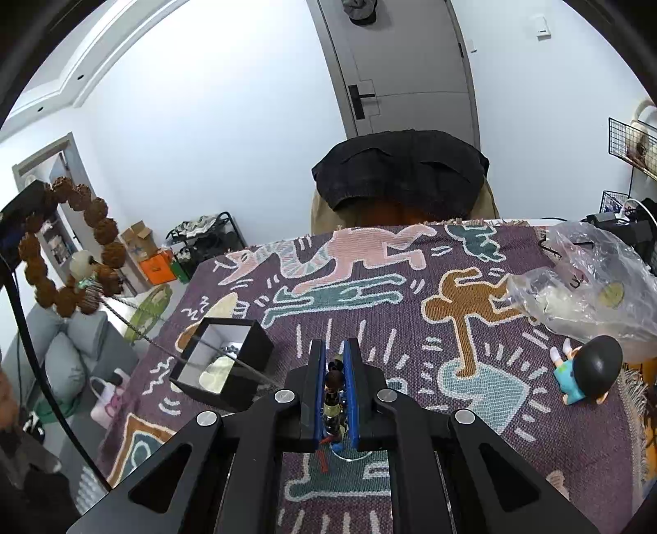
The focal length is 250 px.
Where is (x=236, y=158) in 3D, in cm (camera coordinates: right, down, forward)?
(-68.9, -89.1, 157.1)

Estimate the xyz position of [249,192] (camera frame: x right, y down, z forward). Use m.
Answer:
(-0.626, -0.677, 1.752)

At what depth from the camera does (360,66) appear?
3.616 feet

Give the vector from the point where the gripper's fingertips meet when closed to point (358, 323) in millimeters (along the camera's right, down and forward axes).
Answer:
(35, 21, 221)

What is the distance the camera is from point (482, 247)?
39.7cm

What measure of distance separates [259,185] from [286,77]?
0.82 metres

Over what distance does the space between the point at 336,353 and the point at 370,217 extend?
1.527 ft

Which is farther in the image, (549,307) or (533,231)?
(533,231)

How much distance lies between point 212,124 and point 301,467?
195.4 centimetres

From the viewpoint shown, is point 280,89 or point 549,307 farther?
point 280,89

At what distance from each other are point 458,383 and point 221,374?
29.4cm

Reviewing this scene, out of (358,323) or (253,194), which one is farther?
(253,194)

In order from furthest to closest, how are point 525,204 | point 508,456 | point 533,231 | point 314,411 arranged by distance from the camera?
1. point 525,204
2. point 533,231
3. point 314,411
4. point 508,456

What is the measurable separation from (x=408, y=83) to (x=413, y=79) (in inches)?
1.87

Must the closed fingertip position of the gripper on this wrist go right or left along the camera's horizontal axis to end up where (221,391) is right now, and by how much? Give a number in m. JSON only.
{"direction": "left", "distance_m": 0.122}

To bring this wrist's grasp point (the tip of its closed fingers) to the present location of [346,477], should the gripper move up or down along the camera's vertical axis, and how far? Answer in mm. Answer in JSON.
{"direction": "down", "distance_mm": 155}

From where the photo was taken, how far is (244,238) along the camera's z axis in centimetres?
202.9

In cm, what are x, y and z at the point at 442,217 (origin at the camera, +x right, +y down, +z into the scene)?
(27.5, -16.4, 58.0)

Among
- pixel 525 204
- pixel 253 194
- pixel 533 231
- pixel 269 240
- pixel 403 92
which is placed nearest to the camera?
pixel 533 231

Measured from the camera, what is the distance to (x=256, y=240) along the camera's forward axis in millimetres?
2038

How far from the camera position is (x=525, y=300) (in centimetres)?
25.4

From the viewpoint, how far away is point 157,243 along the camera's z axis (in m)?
2.14

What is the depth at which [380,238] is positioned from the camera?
0.47m

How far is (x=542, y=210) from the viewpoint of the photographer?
0.81m

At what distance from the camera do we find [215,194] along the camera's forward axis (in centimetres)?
176.7

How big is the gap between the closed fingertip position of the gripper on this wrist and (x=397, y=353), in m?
0.19

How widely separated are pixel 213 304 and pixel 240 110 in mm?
1536
